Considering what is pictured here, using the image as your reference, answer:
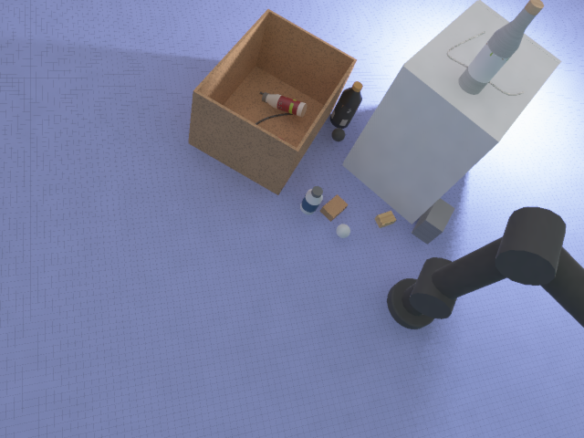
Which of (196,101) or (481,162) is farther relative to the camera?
(481,162)

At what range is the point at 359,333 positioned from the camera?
1206 mm

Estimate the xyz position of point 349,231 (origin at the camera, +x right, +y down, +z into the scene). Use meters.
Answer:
(0.159, 0.034, 1.297)

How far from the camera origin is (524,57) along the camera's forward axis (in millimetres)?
1215

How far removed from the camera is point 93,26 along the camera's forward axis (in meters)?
1.447

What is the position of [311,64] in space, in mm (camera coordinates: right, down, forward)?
(60, -474, 1427)

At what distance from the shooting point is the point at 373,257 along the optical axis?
1.319 m

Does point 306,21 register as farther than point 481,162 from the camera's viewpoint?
Yes

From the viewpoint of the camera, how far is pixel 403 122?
1183 millimetres

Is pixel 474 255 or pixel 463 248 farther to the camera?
pixel 463 248

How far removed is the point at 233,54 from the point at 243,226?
467 mm

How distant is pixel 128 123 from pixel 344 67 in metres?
0.648

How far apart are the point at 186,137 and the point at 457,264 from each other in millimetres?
815

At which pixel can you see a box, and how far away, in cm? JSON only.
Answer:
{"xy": [334, 207], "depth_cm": 133.1}

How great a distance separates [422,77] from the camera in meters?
1.080

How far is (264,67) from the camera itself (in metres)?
1.526

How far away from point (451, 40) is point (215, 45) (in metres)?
0.759

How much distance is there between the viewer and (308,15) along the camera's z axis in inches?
67.78
